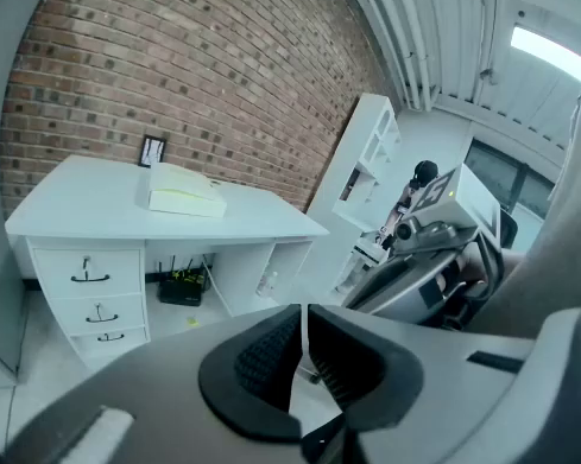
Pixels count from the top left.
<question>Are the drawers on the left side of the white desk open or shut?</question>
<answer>Shut</answer>
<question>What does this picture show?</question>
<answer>A tilted wide-angle view past a dark gripper shows a white desk with drawers against a brick wall, with a shelf unit, a person and some equipment to the right.</answer>
<question>From the camera's point of view, which is nearer: the point seen at x=184, y=195 or the point at x=403, y=302?</question>
<answer>the point at x=403, y=302</answer>
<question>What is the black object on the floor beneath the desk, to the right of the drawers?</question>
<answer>It is a black device with several upright antennas, which looks like a router.</answer>
